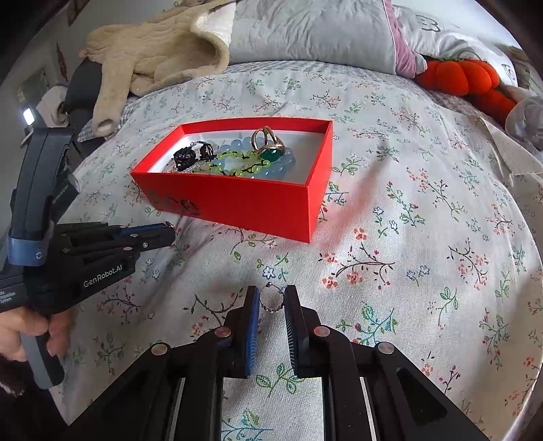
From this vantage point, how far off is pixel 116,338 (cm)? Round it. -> 13 cm.
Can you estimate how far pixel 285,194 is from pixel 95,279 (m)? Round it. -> 0.13 m.
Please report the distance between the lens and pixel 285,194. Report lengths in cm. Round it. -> 12 cm.
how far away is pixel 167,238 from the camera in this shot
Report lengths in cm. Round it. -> 18 cm.
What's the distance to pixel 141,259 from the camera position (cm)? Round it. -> 18 cm.
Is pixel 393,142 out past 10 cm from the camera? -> Yes.
